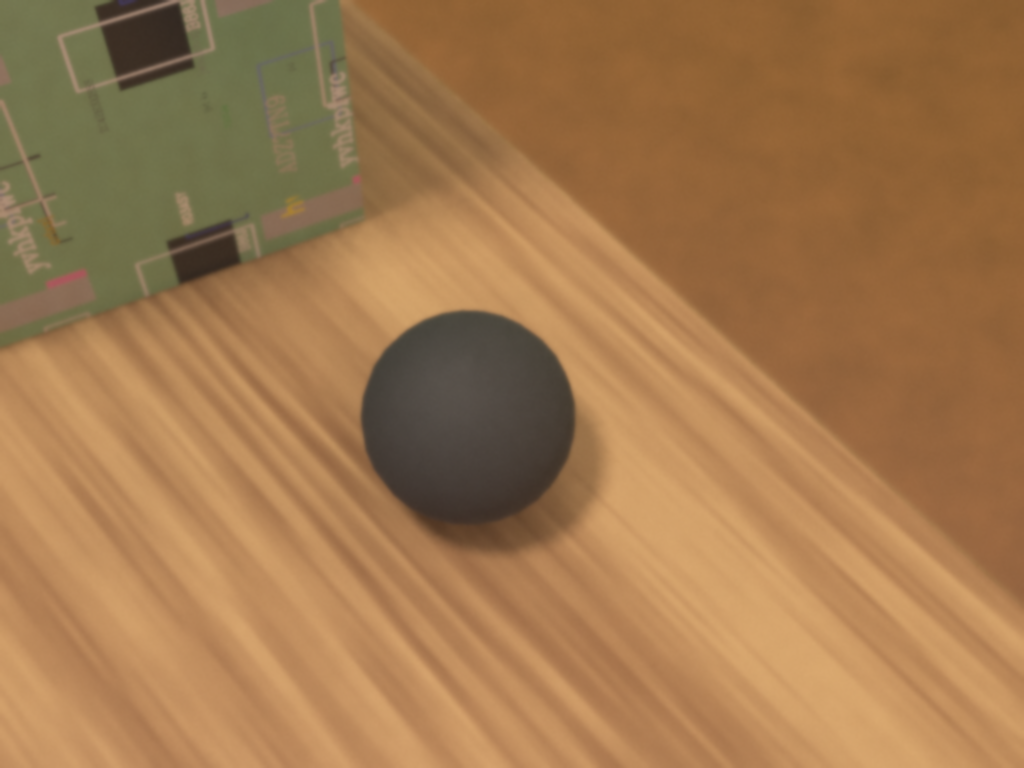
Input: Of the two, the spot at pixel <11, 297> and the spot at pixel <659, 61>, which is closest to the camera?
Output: The spot at pixel <11, 297>
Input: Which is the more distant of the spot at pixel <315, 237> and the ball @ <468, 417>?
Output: The spot at pixel <315, 237>
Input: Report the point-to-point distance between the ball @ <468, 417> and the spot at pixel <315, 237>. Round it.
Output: 4 inches
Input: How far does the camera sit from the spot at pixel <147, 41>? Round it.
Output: 11 inches
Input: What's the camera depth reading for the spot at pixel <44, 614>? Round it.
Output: 12 inches
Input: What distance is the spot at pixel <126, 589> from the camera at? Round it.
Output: 12 inches
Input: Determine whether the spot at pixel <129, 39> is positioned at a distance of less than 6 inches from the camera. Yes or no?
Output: No
